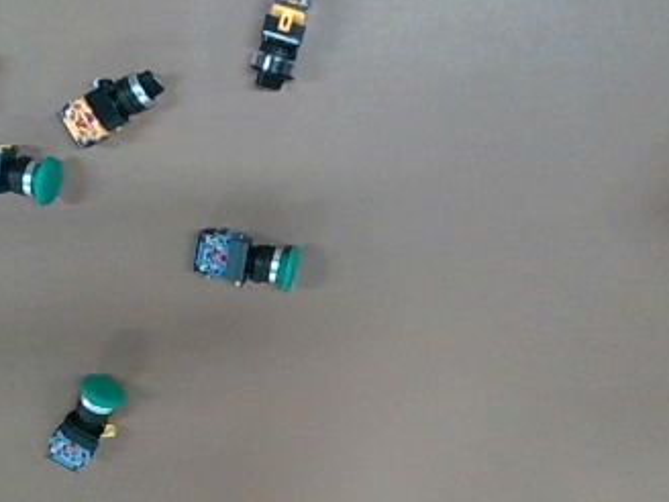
range to the surface at column 119, row 166: 62 cm
estimated depth of the surface at column 192, row 203: 63 cm
true distance the surface at column 45, row 274 to the surface at column 80, row 5: 22 cm
the surface at column 292, row 476 range from camera: 68 cm
